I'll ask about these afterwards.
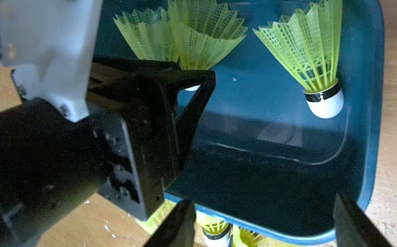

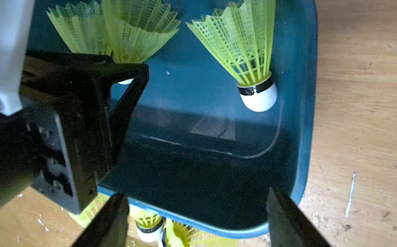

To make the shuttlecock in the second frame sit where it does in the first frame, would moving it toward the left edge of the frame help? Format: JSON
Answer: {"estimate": "no"}
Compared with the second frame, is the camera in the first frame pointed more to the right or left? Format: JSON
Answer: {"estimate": "left"}
